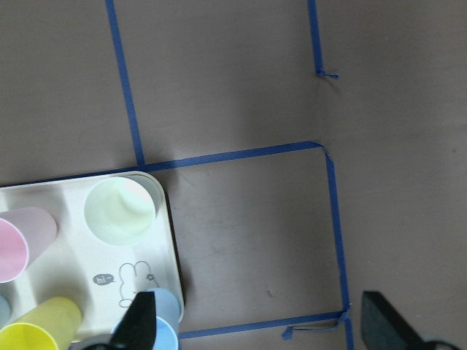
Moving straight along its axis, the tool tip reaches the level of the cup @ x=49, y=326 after 8.3 inches.
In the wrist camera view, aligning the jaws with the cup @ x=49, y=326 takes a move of 9.0 inches left and 5.5 inches down.
